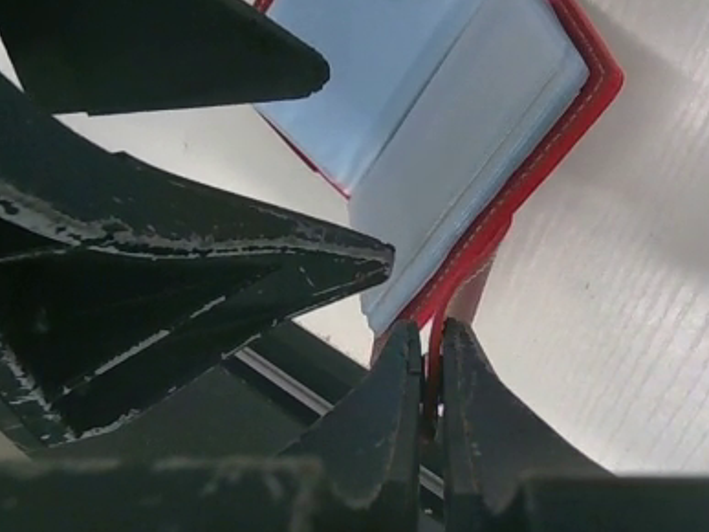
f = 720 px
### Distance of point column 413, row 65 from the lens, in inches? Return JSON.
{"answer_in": 8.8}

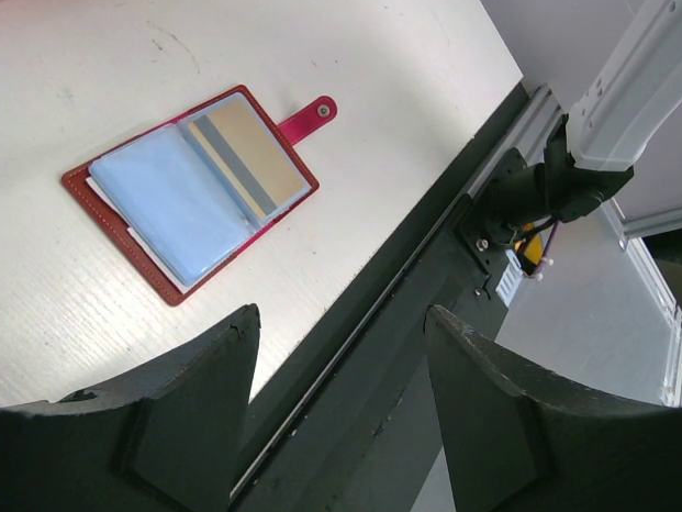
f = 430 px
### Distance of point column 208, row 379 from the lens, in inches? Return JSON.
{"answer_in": 3.7}

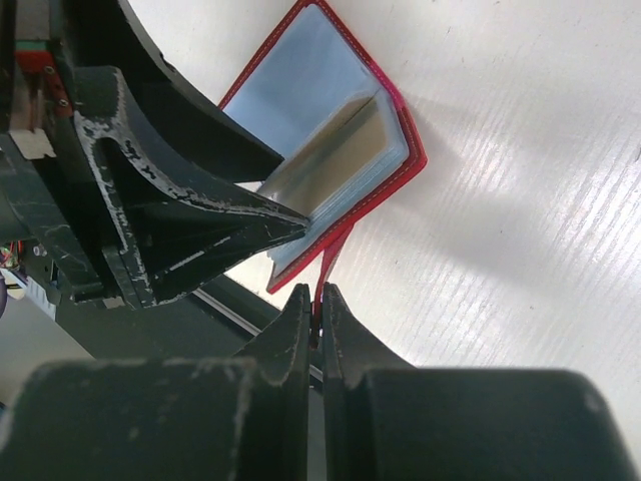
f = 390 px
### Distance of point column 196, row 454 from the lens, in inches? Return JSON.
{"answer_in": 1.1}

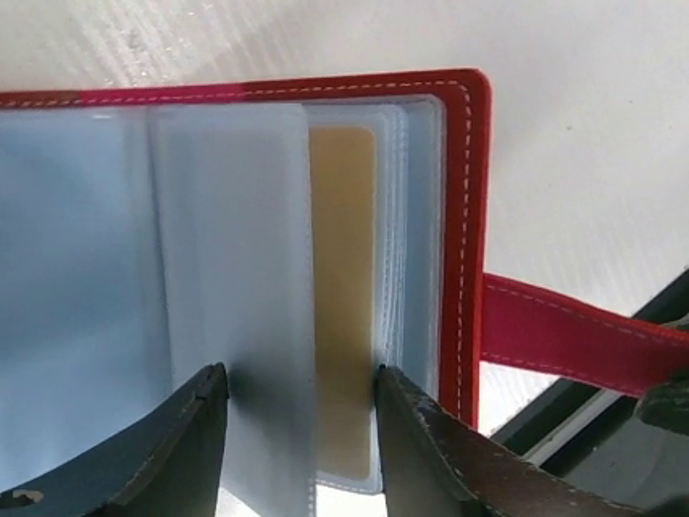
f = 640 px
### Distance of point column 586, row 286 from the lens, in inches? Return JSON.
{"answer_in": 9.5}

